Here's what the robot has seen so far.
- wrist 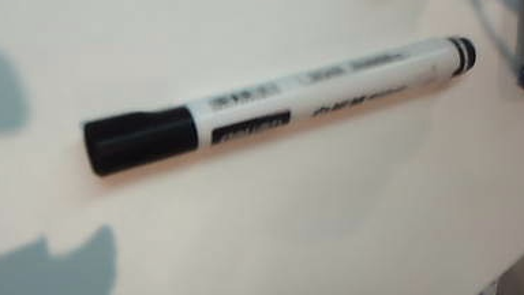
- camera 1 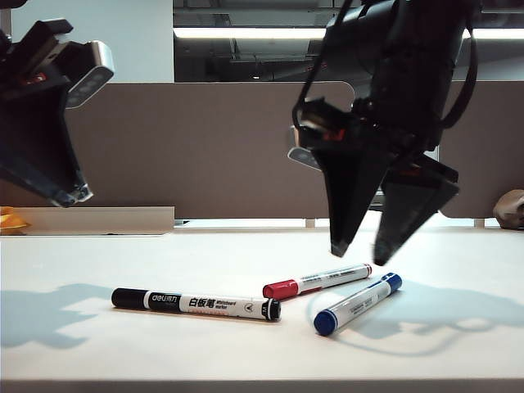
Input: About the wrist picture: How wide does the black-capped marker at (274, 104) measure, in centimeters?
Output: Best guess: 1.5 centimeters.
